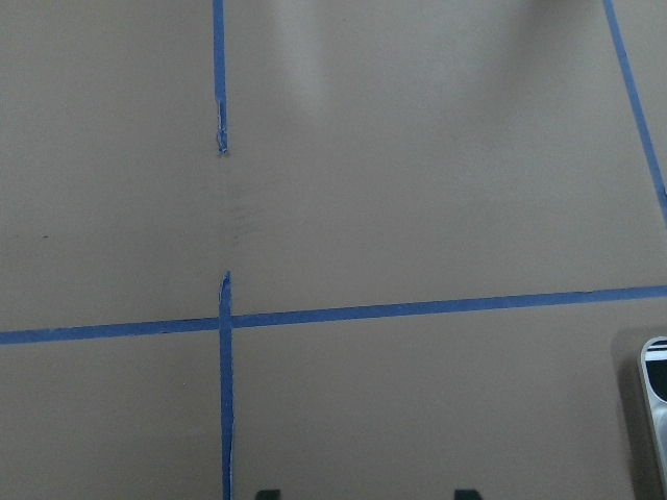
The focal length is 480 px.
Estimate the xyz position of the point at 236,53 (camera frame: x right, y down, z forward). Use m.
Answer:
(-0.092, -0.187, 0.455)

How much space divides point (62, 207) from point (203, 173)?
4.73 inches

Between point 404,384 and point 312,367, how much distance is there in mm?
75

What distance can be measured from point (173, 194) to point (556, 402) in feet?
1.184

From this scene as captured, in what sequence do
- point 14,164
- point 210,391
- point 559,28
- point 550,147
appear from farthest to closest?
point 559,28 → point 550,147 → point 14,164 → point 210,391

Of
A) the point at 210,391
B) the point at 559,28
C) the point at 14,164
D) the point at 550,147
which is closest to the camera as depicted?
the point at 210,391

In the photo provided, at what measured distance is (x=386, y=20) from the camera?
1.560 feet

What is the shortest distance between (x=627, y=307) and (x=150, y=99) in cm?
45.8

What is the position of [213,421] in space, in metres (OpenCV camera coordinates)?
(-0.092, 0.129, 0.371)

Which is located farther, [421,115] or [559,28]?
[559,28]

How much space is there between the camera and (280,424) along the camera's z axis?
14.72 inches

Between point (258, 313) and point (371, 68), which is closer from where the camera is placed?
point (258, 313)

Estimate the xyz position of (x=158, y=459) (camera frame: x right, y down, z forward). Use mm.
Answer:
(-131, 155, 362)

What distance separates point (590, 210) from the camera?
43.7 cm

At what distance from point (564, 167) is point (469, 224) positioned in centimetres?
11.0

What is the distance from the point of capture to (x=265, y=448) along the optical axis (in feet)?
1.209

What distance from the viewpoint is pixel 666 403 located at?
376 mm

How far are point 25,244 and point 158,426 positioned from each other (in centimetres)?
18.6

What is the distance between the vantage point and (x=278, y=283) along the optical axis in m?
0.402

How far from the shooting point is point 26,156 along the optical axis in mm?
416

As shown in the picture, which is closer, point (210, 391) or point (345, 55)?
point (210, 391)

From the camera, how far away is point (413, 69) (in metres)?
0.463

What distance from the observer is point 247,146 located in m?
0.432
